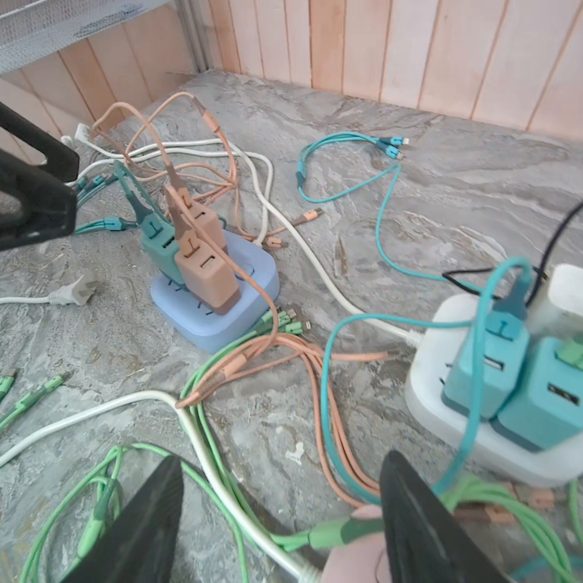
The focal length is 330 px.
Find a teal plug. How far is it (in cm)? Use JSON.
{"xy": [548, 411], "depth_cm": 14.8}
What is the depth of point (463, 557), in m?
0.06
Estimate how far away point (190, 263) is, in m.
0.24
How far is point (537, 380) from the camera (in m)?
0.15
